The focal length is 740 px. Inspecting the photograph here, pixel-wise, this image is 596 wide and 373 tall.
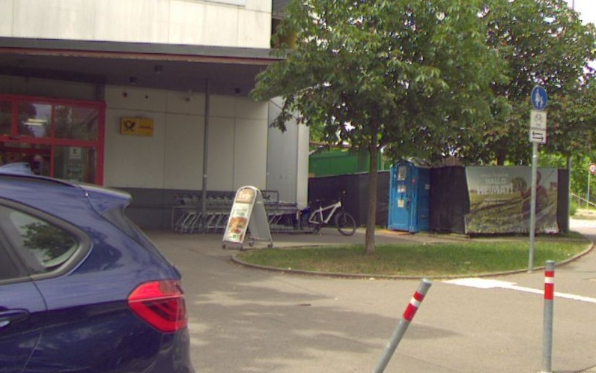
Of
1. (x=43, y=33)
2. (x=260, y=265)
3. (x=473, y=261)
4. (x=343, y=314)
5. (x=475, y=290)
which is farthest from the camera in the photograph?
(x=43, y=33)

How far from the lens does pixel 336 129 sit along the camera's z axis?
17.1 m

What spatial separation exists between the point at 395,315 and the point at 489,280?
3760mm

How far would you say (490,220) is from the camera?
2138cm

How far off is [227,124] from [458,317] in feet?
55.4

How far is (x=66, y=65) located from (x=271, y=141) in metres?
7.80

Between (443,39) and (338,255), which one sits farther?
(338,255)

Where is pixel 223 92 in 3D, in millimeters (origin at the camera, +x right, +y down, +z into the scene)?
(-2490, -2989, 24462)

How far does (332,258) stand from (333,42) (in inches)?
152

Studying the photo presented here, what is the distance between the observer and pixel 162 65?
19268mm

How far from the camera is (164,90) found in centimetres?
2372

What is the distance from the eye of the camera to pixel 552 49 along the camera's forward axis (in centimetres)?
2082

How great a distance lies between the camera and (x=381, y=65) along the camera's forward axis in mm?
13671

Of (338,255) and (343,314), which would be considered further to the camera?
(338,255)

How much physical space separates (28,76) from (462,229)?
13.4 metres

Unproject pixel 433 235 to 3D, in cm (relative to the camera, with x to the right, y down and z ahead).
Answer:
(380, 134, 2114)

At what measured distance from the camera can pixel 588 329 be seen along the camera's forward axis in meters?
8.27

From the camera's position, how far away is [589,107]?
19706mm

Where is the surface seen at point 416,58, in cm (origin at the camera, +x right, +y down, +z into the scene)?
(215, -226, 1381)

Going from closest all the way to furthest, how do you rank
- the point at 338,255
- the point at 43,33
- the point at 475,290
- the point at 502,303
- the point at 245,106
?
the point at 502,303 < the point at 475,290 < the point at 338,255 < the point at 43,33 < the point at 245,106

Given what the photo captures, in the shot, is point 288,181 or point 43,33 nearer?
point 43,33

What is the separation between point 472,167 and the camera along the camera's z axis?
2115 cm

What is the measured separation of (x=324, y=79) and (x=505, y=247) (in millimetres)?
6025
